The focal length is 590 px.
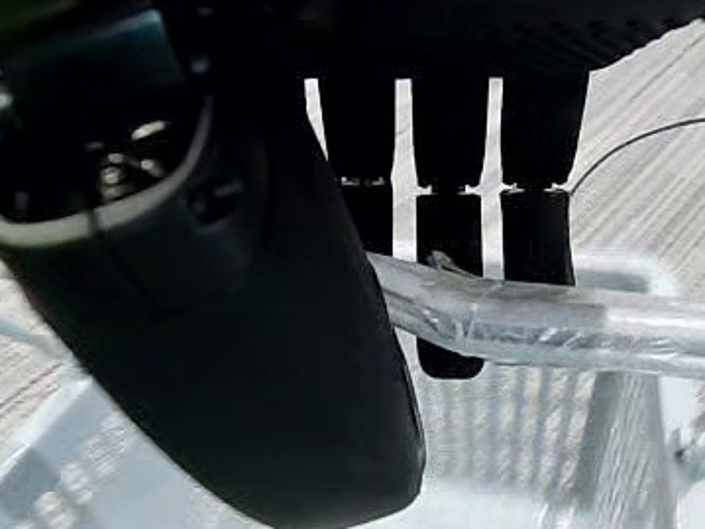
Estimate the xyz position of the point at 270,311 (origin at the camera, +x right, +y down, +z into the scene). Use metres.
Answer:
(-0.010, 0.006, 0.071)

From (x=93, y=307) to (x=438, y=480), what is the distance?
0.448m

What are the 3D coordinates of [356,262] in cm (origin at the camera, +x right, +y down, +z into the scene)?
(0.1, 0.0, 8.1)

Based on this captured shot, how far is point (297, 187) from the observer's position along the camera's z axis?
7.0 centimetres

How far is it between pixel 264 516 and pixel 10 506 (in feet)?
0.797

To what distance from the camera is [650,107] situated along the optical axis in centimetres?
113.3

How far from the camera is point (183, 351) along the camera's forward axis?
0.070 m

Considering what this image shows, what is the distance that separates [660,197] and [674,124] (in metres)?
0.221

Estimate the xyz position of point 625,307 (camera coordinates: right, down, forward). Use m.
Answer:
(0.055, 0.009, 0.115)

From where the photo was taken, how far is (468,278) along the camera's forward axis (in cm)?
12.5

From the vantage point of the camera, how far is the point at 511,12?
61mm

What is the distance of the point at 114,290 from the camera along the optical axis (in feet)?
0.209

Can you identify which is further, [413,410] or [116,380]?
[413,410]

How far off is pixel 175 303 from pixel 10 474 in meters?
0.273

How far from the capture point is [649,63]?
124.3 centimetres

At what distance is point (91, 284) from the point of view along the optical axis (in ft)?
0.207

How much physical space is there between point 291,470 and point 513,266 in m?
0.078

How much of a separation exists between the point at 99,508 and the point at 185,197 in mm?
322

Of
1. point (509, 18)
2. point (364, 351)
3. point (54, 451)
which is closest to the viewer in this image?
point (509, 18)

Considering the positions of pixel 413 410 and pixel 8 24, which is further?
pixel 413 410

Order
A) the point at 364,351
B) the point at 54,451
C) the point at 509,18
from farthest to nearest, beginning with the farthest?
the point at 54,451 → the point at 364,351 → the point at 509,18

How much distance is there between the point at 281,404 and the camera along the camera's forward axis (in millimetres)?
78

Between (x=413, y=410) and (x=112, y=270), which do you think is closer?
(x=112, y=270)
